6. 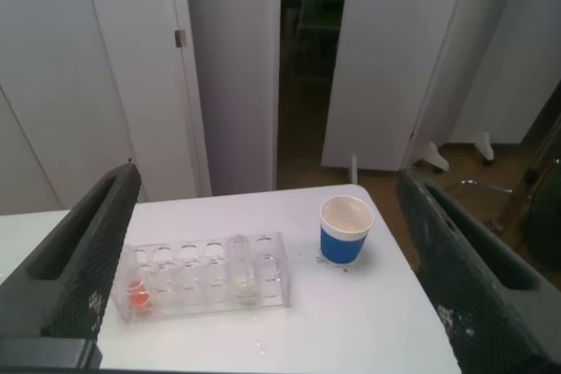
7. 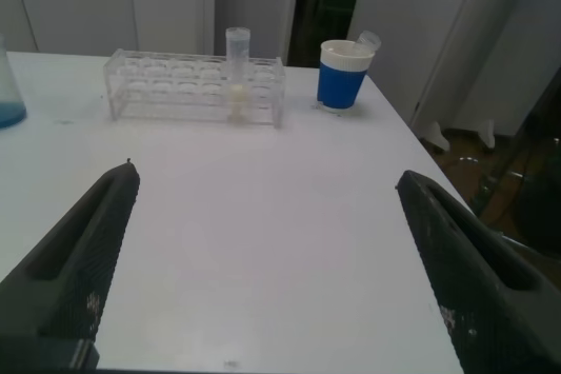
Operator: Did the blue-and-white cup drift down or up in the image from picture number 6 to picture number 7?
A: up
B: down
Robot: A
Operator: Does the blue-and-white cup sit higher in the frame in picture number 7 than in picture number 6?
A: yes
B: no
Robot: A
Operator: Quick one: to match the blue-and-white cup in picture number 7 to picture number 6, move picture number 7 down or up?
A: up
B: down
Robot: B
